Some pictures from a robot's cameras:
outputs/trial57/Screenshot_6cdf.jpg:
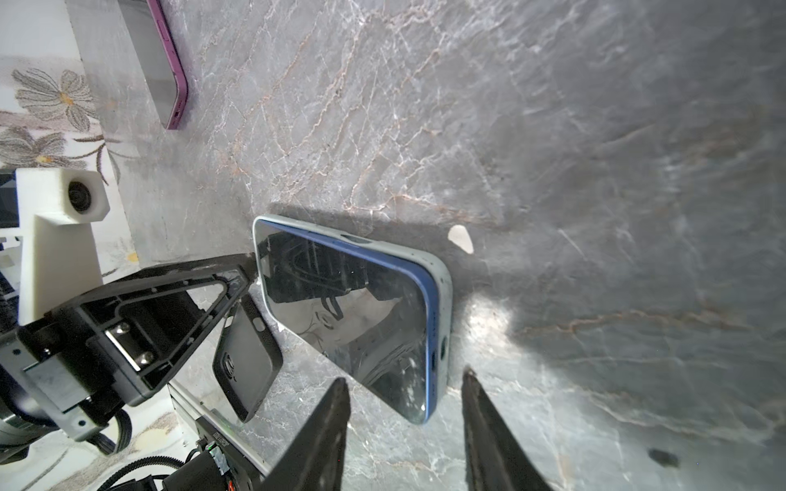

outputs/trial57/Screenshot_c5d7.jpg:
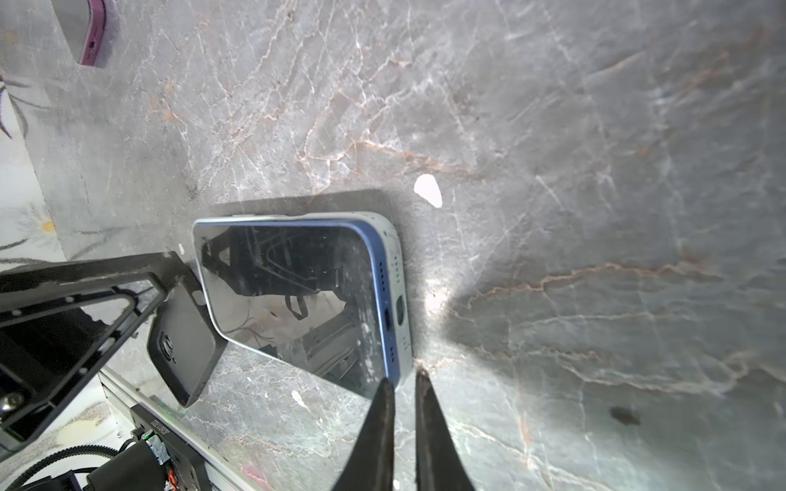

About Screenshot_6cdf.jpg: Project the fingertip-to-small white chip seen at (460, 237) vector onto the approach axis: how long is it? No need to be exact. ~38 millimeters
